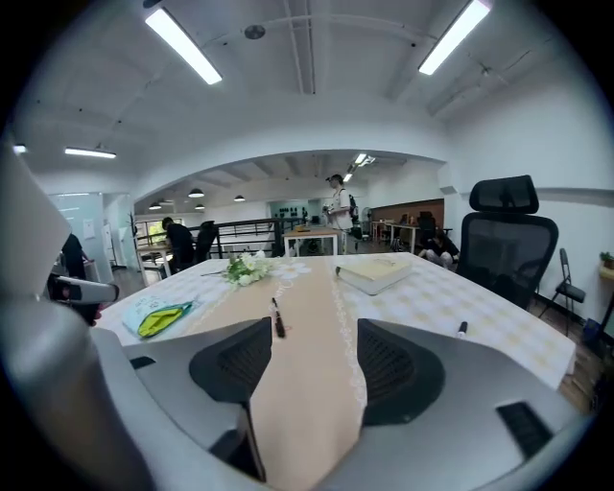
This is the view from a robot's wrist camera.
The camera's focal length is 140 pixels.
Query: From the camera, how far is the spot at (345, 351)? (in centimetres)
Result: approx. 19.6 cm
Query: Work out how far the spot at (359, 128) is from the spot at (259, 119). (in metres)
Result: approx. 1.971 m
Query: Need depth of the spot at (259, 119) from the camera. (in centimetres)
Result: approx. 222.6 cm
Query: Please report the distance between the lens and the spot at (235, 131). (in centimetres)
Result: approx. 228.4 cm
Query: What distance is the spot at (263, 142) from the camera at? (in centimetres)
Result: approx. 235.4 cm
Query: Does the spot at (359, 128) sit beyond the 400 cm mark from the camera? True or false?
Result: false
